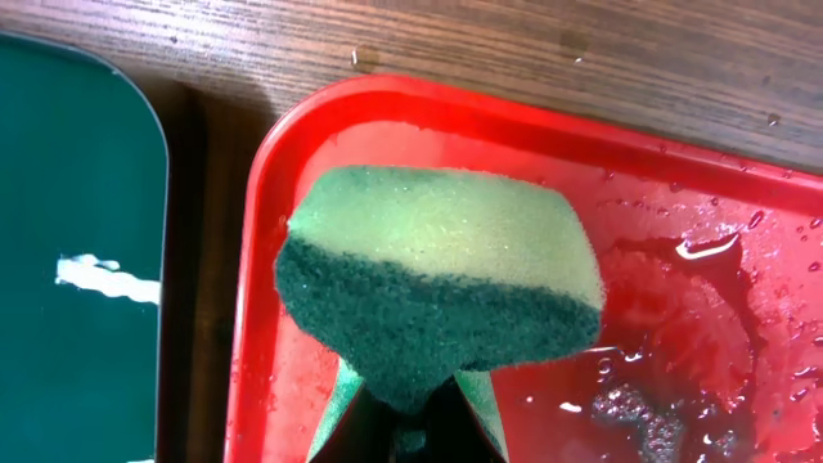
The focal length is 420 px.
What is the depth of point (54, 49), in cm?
13.6
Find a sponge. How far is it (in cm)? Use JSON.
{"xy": [437, 278], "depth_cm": 6.1}
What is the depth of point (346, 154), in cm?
15.1
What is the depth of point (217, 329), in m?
0.180
